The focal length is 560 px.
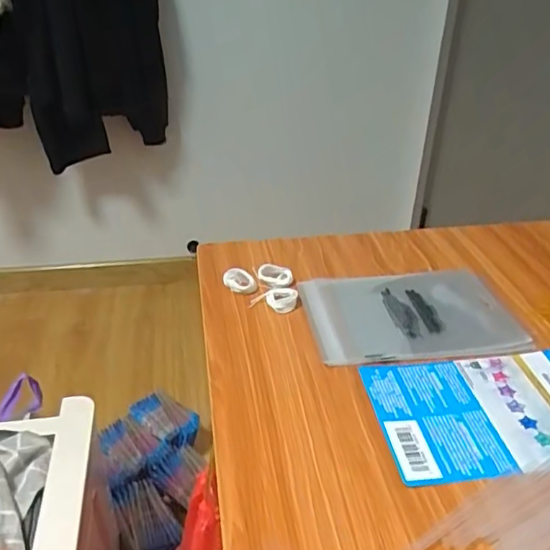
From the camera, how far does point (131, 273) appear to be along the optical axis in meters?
1.956

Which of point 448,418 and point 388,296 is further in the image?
point 388,296

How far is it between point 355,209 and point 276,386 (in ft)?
5.236

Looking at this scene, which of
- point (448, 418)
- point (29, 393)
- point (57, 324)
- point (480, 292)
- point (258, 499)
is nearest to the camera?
point (258, 499)

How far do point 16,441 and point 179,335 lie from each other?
2.828ft

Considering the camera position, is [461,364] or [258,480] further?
[461,364]

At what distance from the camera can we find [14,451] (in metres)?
0.771

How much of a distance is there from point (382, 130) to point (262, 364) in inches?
55.28

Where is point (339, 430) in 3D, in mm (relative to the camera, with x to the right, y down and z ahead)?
(46, 112, 400)

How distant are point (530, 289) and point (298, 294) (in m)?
0.242

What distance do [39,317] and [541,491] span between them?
1.608 metres

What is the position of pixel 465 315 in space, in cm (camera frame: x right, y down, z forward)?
(17.6, 3.8, 51.7)

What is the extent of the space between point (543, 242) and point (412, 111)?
109.7 centimetres

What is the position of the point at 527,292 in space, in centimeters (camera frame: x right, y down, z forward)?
(25.7, 1.8, 56.8)

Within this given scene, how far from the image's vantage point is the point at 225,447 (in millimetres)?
384

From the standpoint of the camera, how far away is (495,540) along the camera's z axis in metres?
0.327

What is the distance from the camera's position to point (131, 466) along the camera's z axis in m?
1.167

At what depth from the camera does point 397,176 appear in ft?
5.985

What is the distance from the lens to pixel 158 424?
1269mm

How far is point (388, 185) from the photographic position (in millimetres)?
1863

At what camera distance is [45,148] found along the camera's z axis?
1.523m

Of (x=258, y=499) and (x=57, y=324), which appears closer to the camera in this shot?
(x=258, y=499)

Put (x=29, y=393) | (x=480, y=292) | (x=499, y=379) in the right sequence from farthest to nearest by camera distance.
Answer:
(x=29, y=393), (x=480, y=292), (x=499, y=379)
